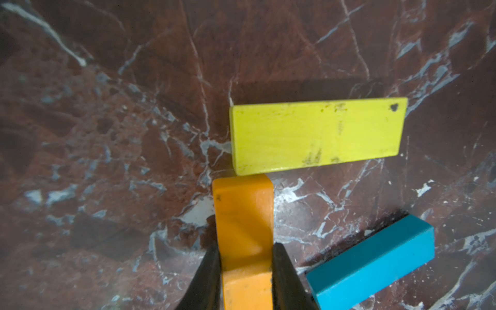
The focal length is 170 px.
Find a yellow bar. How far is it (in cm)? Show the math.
Position in the image: (297, 134)
Edge pixels: (318, 101), (322, 165)
Apparent size = √((322 - 318)² + (165 - 101)²) = 64 px
Physical size ≈ 2.9 cm
Distance from the camera = focal length · physical size / apparent size = 170 · 2.9 / 64 = 7.7 cm
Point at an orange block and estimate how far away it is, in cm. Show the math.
Position in the image: (243, 195)
Edge pixels: (218, 242), (273, 242)
Apparent size = 273 - 218 = 55 px
Physical size ≈ 2.8 cm
Distance from the camera = focal length · physical size / apparent size = 170 · 2.8 / 55 = 8.7 cm
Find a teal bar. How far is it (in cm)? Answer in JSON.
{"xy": [385, 257], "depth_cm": 11.3}
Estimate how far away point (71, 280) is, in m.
0.088
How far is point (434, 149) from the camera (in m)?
0.118
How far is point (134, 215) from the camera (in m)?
0.087
